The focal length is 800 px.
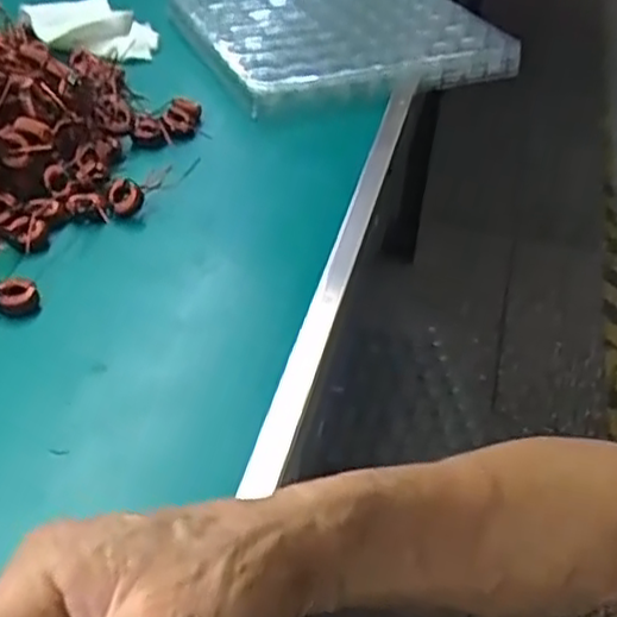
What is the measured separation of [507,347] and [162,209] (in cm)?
114.2

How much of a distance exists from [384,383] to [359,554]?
82.9cm

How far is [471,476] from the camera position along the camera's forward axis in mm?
346

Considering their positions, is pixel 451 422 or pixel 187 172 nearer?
pixel 187 172

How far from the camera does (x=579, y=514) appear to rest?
1.196 ft

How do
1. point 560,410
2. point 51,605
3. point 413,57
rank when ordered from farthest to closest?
point 560,410 → point 413,57 → point 51,605

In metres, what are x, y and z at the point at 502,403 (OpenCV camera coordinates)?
(0.346, 0.170, 1.434)

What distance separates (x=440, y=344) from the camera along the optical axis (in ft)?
4.031

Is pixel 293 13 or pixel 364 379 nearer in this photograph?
pixel 293 13

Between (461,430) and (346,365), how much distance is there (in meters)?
0.188

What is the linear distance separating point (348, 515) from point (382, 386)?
83.3 cm

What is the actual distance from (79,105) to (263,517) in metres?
0.440

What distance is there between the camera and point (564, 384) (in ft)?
5.030

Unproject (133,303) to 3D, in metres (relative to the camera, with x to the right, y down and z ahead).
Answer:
(-0.110, -0.003, 0.508)

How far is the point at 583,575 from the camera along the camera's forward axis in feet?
1.232

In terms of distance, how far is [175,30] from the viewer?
865 mm

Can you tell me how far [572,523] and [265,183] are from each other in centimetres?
37.3

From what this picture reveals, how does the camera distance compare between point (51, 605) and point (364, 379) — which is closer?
point (51, 605)

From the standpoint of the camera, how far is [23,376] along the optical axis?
0.461 meters

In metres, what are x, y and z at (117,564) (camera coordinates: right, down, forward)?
(-0.058, 0.077, 0.242)

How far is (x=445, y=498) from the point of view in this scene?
0.329 meters

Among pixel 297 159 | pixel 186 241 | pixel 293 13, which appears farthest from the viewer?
pixel 293 13

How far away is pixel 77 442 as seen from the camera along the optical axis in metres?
0.424
